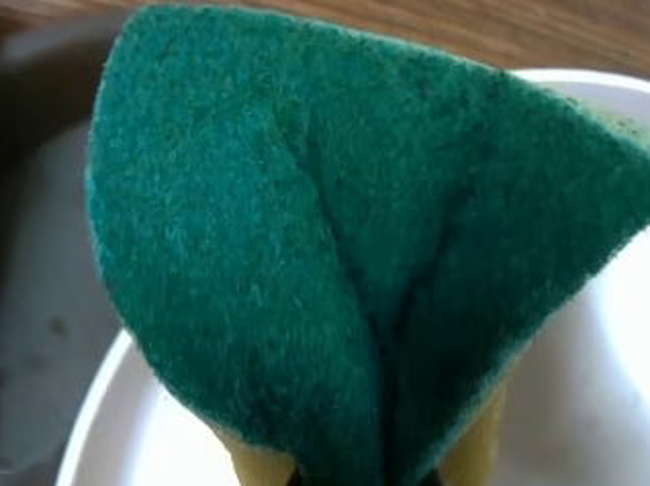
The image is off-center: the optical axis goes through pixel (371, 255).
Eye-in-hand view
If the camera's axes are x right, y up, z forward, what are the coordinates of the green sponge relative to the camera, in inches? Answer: 0.0, 0.2, 3.1
